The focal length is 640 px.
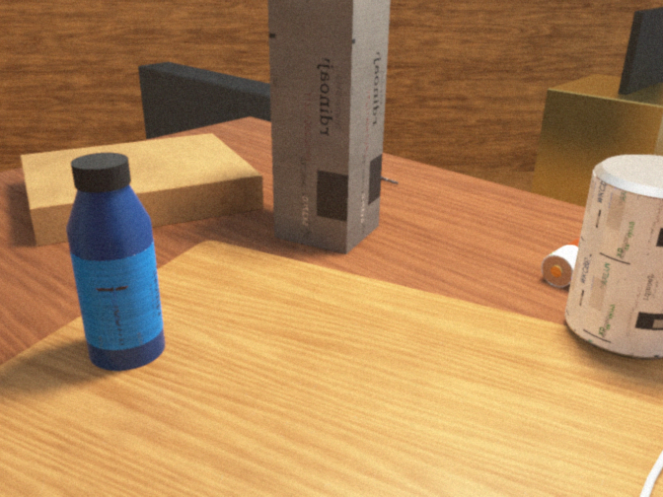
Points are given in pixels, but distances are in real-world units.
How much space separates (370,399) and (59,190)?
0.353m

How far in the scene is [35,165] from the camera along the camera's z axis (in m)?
0.617

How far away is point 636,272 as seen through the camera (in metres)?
0.371

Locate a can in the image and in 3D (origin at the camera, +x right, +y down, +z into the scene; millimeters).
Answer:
[645, 253], at (177, 3, 364)

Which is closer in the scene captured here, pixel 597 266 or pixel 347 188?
pixel 597 266

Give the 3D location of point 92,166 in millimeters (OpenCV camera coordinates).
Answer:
(-127, -44, 335)

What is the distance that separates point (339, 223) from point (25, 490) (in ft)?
0.986

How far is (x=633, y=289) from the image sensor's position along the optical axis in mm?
375

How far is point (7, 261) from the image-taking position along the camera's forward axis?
1.664ft

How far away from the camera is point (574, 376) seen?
380 mm

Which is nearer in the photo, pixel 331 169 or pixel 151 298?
pixel 151 298

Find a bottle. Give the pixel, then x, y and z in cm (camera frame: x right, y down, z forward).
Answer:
(113, 265), at (-11.9, 0.9, 34.7)

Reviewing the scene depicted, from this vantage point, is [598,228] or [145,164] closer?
[598,228]

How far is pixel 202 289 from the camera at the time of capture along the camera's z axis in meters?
0.467

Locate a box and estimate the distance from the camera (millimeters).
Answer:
[158, 180], 581 millimeters

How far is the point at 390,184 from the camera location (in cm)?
68.2

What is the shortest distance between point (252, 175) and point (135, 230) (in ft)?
0.850

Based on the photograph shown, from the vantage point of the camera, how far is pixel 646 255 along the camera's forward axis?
364 mm

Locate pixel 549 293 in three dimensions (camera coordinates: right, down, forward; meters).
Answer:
(0.160, 0.033, 0.474)

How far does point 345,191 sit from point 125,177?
7.95 inches
